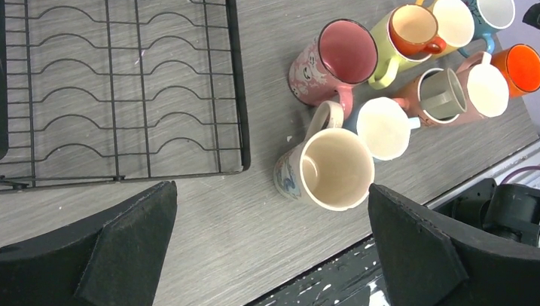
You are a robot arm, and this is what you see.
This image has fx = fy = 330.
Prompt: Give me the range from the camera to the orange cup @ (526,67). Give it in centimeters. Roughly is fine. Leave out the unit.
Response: 55

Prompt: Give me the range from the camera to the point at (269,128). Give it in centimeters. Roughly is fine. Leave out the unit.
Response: 49

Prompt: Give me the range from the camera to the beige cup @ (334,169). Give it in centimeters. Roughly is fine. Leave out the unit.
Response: 44

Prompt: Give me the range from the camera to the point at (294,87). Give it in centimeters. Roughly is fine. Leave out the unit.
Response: 49

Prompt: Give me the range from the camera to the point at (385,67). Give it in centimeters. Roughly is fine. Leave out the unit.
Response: 47

